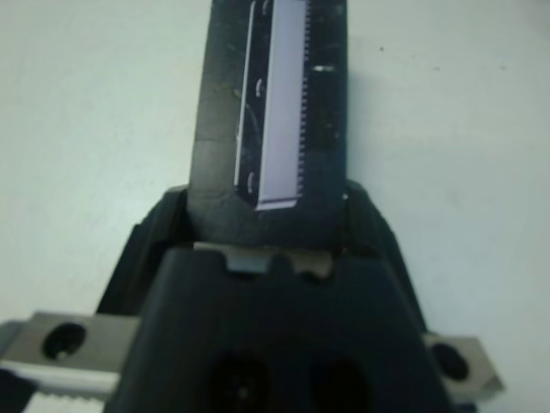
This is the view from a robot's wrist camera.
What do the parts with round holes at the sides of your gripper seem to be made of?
Metal, by the look of them
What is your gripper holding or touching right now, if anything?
My gripper seems to be holding a black box-shaped object with a pale picture printed on it.
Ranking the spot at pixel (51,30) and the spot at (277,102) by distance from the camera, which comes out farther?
the spot at pixel (51,30)
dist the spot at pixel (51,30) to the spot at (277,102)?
0.209 m
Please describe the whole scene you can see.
I'm looking at my dark gripper over a plain, pale surface. A black, box-like object with a long, light-coloured picture on it is between the fingers. Pieces of bare metal with round holes show on both sides of the gripper, and the view is a little blurry.
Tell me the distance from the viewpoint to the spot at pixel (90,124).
0.144 m
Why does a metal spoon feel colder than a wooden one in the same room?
Metal conducts heat away from your hand faster than wood does.
